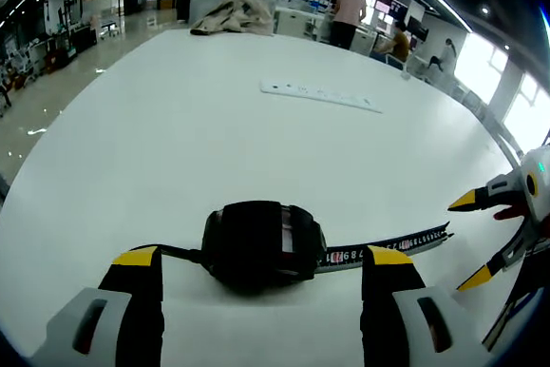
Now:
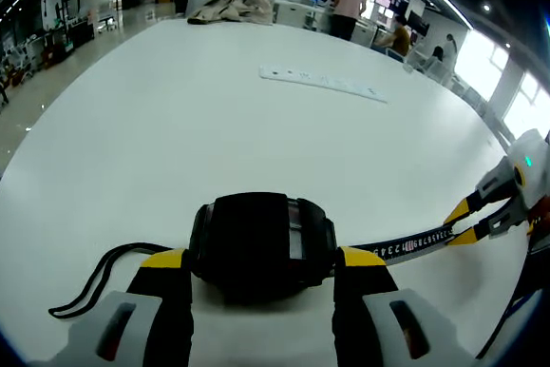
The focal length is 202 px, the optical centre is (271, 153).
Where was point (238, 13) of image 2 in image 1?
[240, 24]
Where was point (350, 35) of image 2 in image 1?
[349, 43]
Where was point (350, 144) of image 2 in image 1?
[344, 155]
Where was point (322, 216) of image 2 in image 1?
[310, 219]
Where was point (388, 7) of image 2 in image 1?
[388, 12]
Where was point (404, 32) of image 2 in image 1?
[403, 38]
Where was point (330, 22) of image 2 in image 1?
[330, 29]
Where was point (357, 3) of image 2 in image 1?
[357, 10]
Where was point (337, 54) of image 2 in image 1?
[336, 65]
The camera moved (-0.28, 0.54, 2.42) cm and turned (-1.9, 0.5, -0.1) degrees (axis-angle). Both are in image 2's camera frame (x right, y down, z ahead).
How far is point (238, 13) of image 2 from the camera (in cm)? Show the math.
Same point in image 1: (240, 24)
Lens distortion: too large to triangulate
Depth: about 71.6 cm
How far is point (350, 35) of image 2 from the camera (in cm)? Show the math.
Same point in image 1: (349, 43)
Lens distortion: too large to triangulate
Depth: about 240.5 cm
